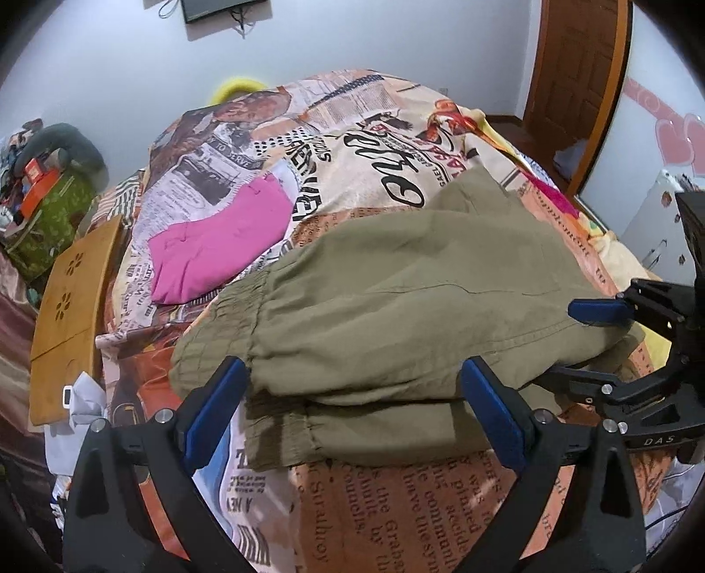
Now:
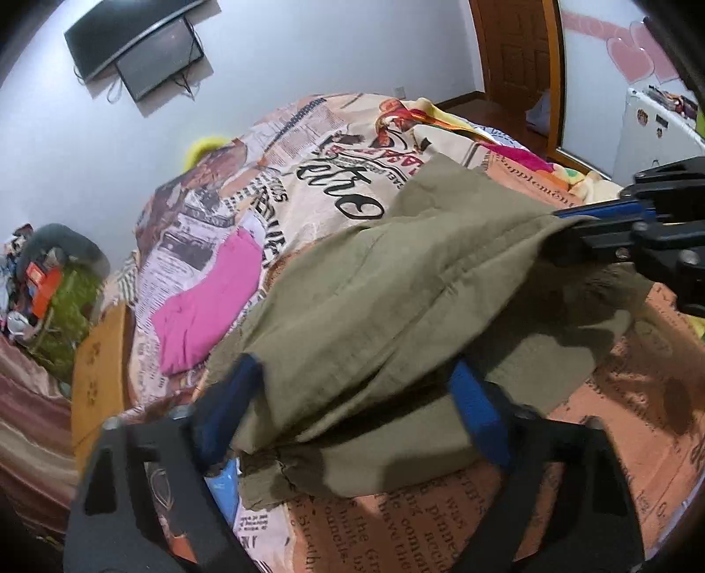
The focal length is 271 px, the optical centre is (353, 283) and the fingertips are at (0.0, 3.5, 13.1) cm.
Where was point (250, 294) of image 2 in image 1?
[273, 242]
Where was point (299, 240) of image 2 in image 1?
[338, 203]
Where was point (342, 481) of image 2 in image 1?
[362, 451]
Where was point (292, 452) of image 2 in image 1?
[316, 416]
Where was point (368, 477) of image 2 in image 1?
[388, 451]
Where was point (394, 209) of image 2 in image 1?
[433, 203]
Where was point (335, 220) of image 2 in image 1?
[377, 195]
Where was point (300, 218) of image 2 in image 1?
[342, 182]
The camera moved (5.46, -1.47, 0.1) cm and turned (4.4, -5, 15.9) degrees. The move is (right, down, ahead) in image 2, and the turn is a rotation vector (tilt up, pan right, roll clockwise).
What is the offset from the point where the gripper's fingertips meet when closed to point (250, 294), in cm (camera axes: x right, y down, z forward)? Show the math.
Same point in image 1: (273, 242)
Lens distortion: small
With the camera's turn undone = (273, 242) rotated by (-4.4, 5, -15.9) degrees = (293, 283)
Shift in x = 293 − 250 = 43 px
Pixels from centre = 293 − 353 = -60 px
Depth = (focal length × move right − pixels from centre × move ahead) / shift = (271 × 5.46 − (-60) × 0.1) / 43 = (1479.66 − (-6)) / 43 = 1485.66 / 43 = 34.6 cm
Right of the camera ≈ -13.9 cm
Down from the camera ≈ 1.5 cm
Offset = (right, down, depth) − fingertips = (-13.9, 1.5, 34.6) − (0.0, 3.5, 13.1) = (-13.9, -2.0, 21.5) cm
Between the fingers? no
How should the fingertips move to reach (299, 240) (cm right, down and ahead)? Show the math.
Same point in image 1: (338, 203)
Lens distortion: small
With the camera's turn undone = (338, 203) rotated by (-4.4, 5, -15.9) degrees = (343, 229)
Shift in x = 343 − 299 = 44 px
Pixels from centre = 343 − 353 = -10 px
Depth = (focal length × move right − pixels from centre × move ahead) / shift = (271 × 5.46 − (-10) × 0.1) / 44 = (1479.66 − (-1)) / 44 = 1480.66 / 44 = 33.7 cm
Right of the camera ≈ -6.9 cm
Down from the camera ≈ -5.5 cm
Offset = (right, down, depth) − fingertips = (-6.9, -5.5, 33.7) − (0.0, 3.5, 13.1) = (-6.9, -9.0, 20.6) cm
Between the fingers? no
